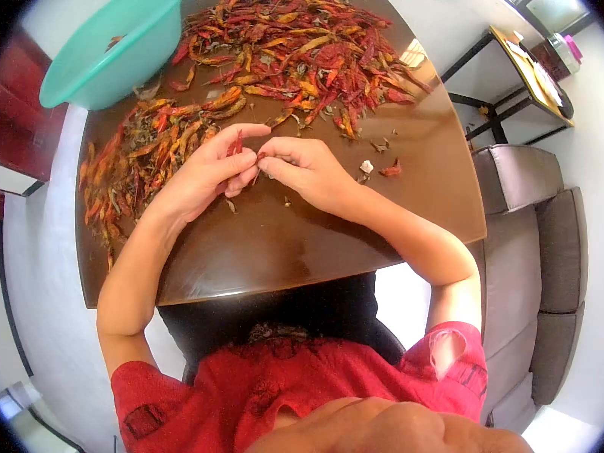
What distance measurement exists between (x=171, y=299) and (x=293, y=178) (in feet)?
0.82

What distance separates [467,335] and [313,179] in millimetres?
271

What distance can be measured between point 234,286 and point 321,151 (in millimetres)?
217

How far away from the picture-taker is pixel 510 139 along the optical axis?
1.20 meters

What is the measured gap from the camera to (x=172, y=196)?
0.22m

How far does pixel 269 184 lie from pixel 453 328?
0.32 metres

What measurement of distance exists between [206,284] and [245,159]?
18.4cm

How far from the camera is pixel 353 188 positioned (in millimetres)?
251

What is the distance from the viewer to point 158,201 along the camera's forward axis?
0.21 m

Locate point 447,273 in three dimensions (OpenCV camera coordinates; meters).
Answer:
(0.206, 0.066, 0.278)

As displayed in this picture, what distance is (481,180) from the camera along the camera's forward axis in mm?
676

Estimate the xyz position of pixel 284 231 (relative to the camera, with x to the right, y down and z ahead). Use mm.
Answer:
(-25, 7, 329)

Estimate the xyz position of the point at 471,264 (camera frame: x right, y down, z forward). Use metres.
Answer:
(0.253, 0.056, 0.276)

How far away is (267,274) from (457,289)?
0.915ft

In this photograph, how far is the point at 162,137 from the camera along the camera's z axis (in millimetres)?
281

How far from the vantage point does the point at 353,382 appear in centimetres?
23.7

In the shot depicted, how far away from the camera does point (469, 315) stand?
0.24m

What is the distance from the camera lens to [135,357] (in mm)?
214
